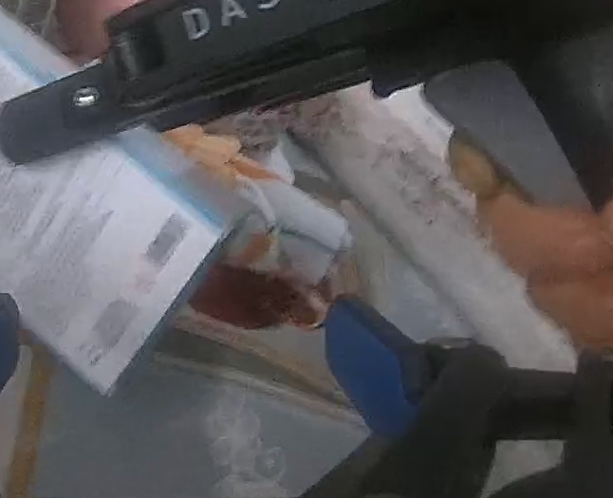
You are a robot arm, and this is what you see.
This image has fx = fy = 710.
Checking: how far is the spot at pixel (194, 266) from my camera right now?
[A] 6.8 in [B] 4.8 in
A

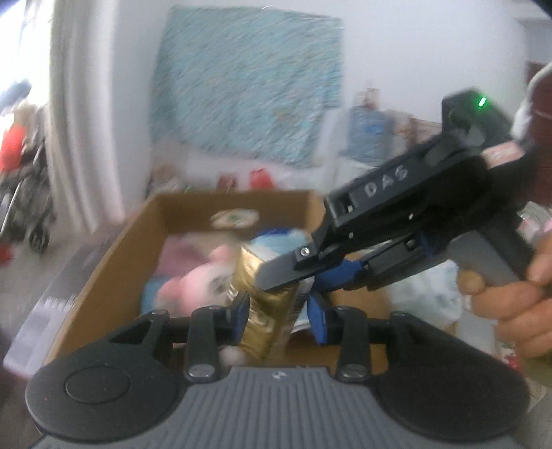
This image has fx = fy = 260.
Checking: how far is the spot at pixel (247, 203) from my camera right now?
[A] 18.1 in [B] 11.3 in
A

